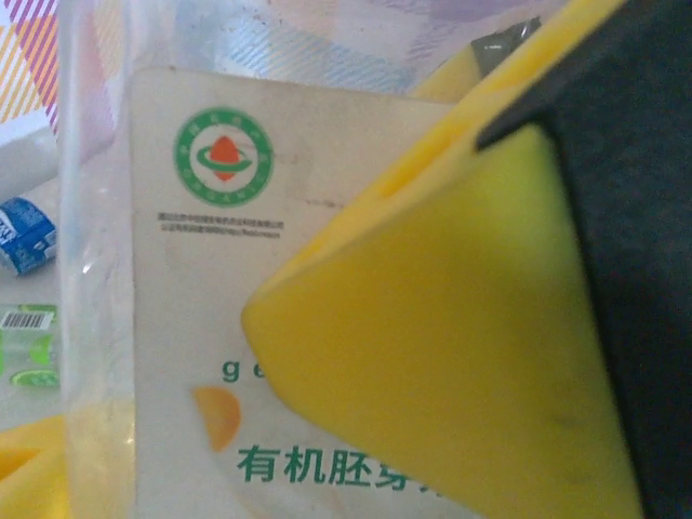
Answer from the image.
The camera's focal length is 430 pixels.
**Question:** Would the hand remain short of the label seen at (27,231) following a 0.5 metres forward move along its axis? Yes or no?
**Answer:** no

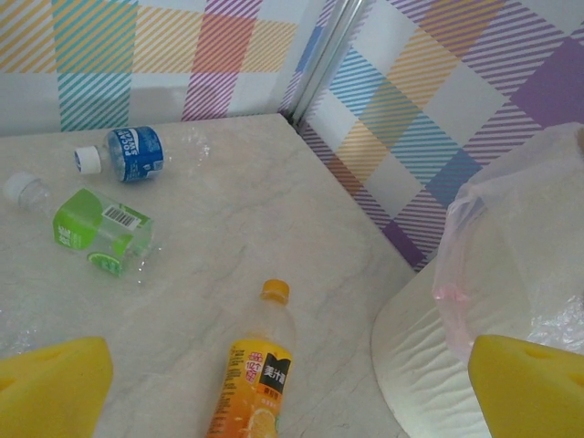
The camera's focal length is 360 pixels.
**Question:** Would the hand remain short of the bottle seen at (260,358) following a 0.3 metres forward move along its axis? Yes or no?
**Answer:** no

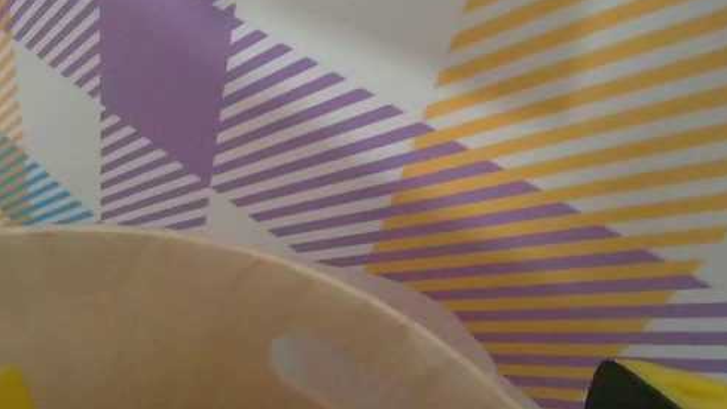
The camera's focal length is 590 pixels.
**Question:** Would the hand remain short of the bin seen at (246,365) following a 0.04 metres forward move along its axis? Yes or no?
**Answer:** yes

